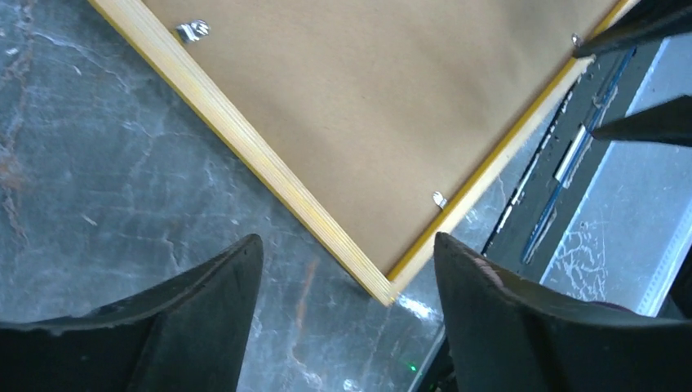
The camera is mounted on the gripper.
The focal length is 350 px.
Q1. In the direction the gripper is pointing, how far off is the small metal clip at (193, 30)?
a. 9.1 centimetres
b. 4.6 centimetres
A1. a. 9.1 centimetres

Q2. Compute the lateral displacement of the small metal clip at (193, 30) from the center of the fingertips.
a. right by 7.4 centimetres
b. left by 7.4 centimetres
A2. b. left by 7.4 centimetres

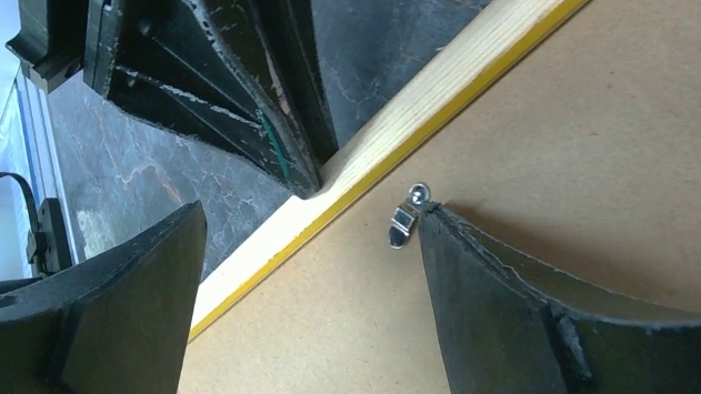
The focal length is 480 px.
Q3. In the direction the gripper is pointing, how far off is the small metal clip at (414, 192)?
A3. 1.1 centimetres.

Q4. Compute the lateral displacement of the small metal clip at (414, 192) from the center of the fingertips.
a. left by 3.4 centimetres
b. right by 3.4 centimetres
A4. b. right by 3.4 centimetres

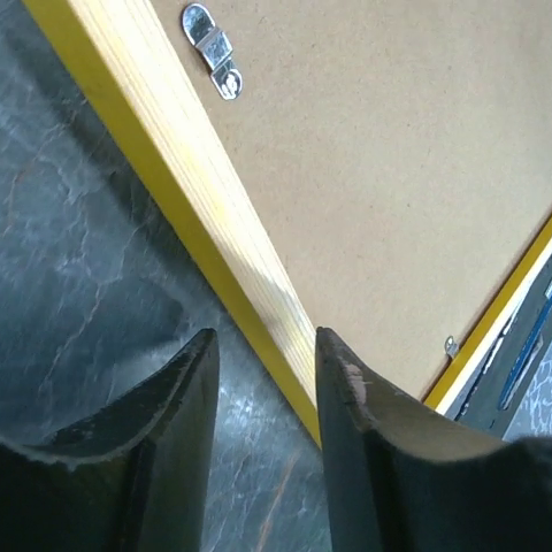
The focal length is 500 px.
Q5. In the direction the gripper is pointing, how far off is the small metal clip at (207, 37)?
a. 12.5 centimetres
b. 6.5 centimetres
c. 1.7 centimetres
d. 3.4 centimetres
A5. d. 3.4 centimetres

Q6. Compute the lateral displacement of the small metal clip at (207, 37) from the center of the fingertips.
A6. Left by 1.2 centimetres.

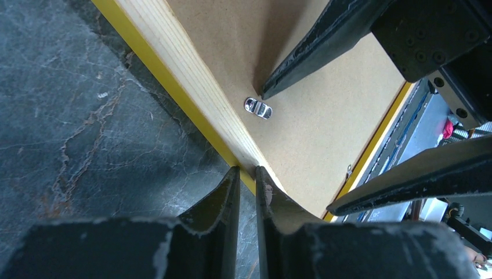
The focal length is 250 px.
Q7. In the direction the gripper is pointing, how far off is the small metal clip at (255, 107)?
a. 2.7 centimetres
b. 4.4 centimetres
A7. a. 2.7 centimetres

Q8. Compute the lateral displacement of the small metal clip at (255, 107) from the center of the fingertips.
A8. Right by 0.5 centimetres.

